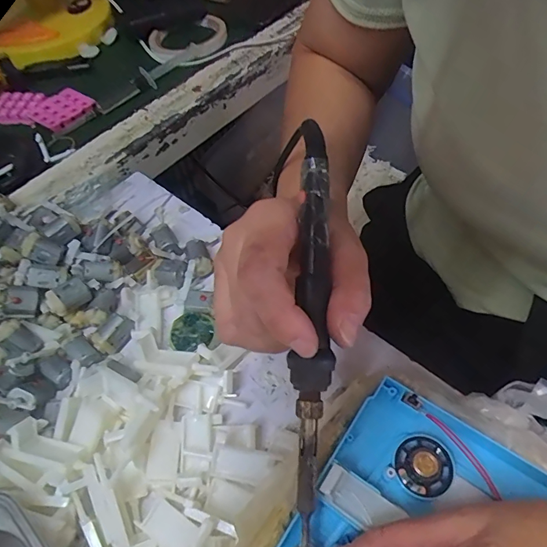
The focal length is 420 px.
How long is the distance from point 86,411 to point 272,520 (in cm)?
12.8

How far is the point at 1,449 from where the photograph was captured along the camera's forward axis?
0.773 ft

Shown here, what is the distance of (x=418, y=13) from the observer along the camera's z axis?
24.5 cm

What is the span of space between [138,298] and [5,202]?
0.515ft

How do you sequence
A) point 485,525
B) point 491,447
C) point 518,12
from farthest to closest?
point 491,447
point 518,12
point 485,525

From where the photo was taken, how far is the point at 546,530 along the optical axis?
0.471 ft

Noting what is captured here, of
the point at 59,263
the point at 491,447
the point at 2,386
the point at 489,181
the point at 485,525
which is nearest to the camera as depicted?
the point at 485,525

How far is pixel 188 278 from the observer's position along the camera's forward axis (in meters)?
0.316

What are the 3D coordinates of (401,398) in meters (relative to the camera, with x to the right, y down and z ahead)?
(0.069, 0.068, 0.227)

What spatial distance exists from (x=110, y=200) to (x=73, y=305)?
124 millimetres

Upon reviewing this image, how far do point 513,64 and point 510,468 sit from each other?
0.198m

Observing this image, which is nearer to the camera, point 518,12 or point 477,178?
point 518,12

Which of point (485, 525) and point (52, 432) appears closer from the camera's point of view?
point (485, 525)

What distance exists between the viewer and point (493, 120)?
0.219 metres

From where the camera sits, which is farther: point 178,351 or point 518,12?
point 178,351

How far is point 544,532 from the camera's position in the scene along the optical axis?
0.470 ft

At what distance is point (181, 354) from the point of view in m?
0.278

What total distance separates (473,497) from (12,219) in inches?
14.32

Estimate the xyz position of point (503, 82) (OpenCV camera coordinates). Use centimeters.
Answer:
(11.4, -9.4, 20.8)

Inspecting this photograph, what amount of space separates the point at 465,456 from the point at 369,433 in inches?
1.94

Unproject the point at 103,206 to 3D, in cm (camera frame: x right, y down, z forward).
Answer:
(-15.3, -6.0, 37.7)

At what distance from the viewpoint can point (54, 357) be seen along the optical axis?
11.28 inches

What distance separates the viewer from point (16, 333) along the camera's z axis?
27.9cm
